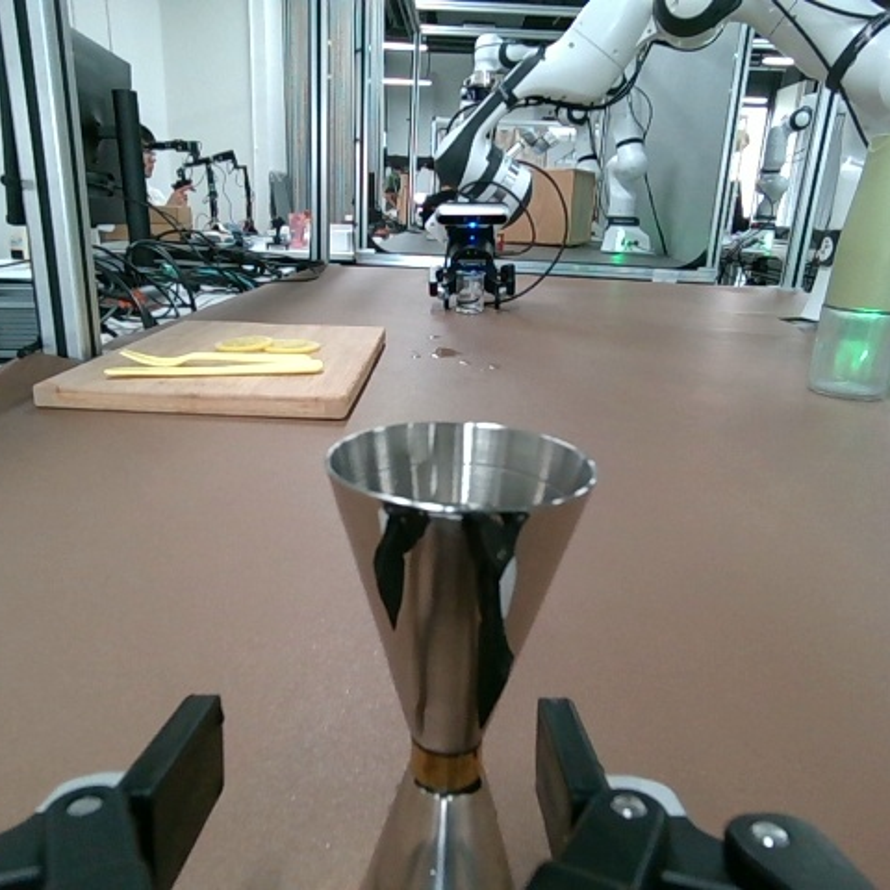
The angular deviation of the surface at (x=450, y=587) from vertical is 11°.
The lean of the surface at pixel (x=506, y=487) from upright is 24°.
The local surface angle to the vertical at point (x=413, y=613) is 12°.
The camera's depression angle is 18°.
